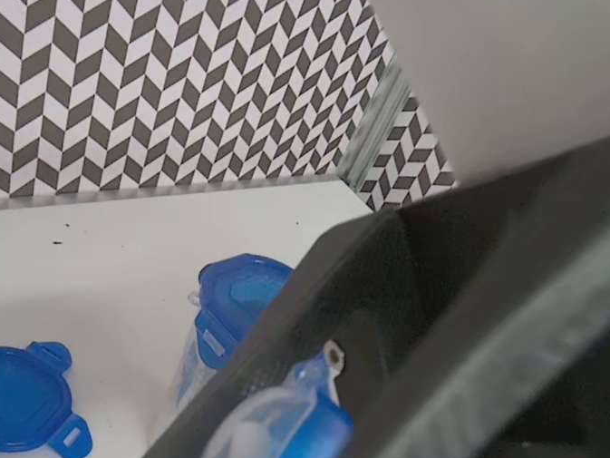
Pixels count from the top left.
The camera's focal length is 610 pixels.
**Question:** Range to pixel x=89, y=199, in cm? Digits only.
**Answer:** 64.7

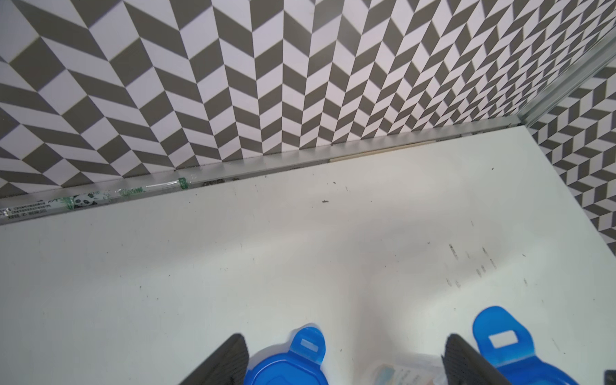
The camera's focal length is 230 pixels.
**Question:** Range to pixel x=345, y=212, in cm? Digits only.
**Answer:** 29.7

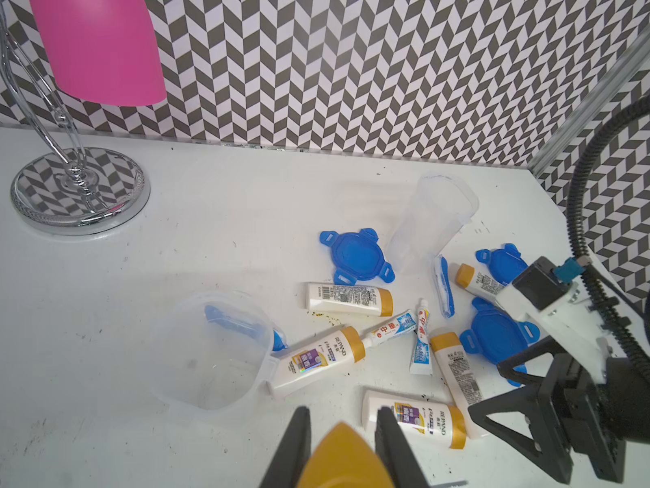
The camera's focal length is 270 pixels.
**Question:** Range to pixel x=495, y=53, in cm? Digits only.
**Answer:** 53.7

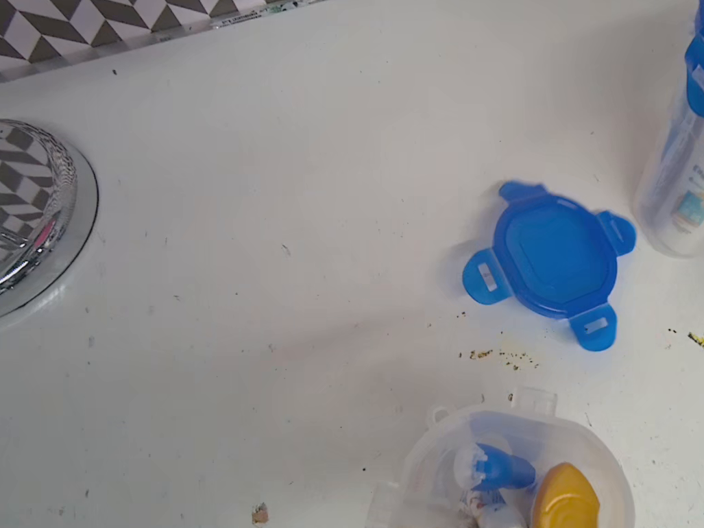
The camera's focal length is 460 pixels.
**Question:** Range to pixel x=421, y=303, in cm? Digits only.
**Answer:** 31.4

